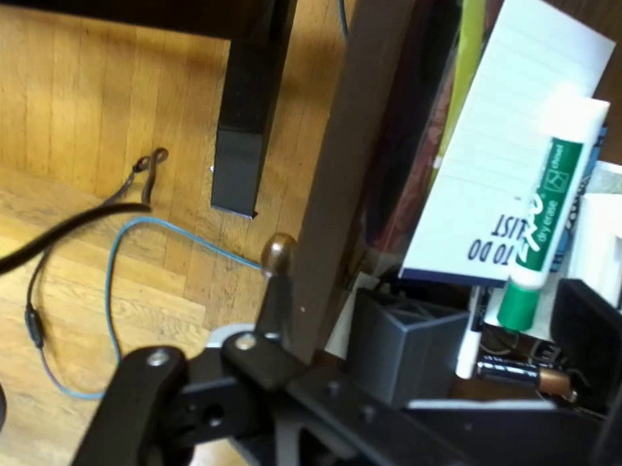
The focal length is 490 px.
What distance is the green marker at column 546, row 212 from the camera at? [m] 0.221 metres.
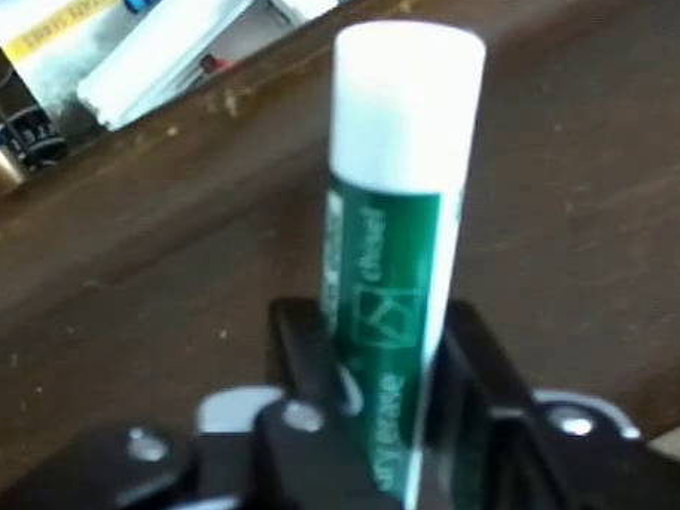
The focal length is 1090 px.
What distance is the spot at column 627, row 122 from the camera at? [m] 0.238 metres.
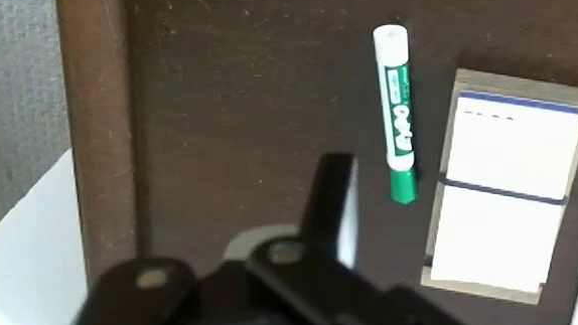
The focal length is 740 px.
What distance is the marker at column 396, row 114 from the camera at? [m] 0.434 metres.
